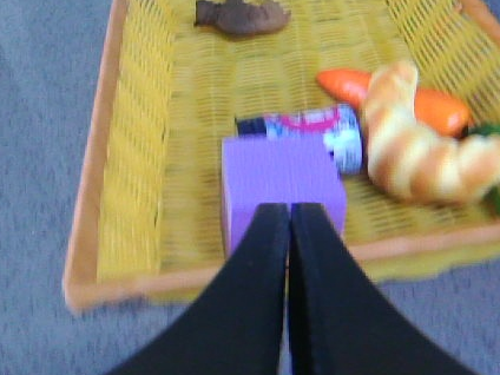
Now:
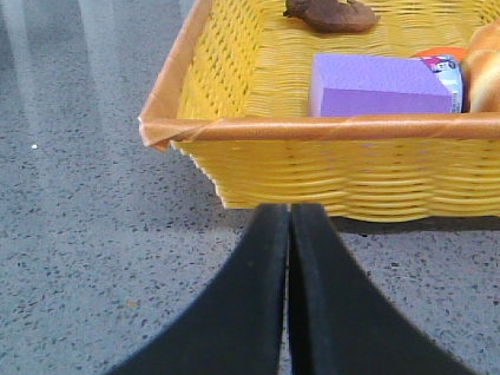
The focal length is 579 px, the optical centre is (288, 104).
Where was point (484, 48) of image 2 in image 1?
[380, 99]
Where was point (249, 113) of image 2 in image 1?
[170, 163]
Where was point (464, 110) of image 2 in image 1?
[363, 167]
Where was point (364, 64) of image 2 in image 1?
[270, 151]
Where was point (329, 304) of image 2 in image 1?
on the gripper
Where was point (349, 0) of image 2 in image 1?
out of view
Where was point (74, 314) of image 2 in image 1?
out of view
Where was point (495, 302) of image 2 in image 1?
hidden
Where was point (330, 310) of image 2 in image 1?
on the gripper
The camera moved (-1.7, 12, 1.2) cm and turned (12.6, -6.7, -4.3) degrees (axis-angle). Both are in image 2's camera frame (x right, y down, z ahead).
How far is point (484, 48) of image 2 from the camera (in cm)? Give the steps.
In image 1: (380, 99)
Lens distortion: small
Corrected for the turn = (380, 99) rotated by (-12.6, 6.7, 4.3) degrees = (450, 240)
Parallax in y = 240 - 48 = 192 px
Pixels from centre = 240 - 104 = 136 px
Depth = (focal length · move down - pixels from centre · move ahead) / parallax = (579 · 12 - 136 · 1.2) / 192 = (6948 - 163.2) / 192 = 6784.8 / 192 = 35.3 cm
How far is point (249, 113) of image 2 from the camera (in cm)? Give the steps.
In image 1: (170, 163)
Lens distortion: small
Corrected for the turn = (170, 163) rotated by (-12.6, 6.7, 4.3) degrees = (227, 288)
Parallax in y = 288 - 113 = 175 px
Pixels from centre = 288 - 104 = 184 px
Depth = (focal length · move down - pixels from centre · move ahead) / parallax = (579 · 12 - 184 · 1.2) / 175 = (6948 - 220.8) / 175 = 6727.2 / 175 = 38.4 cm
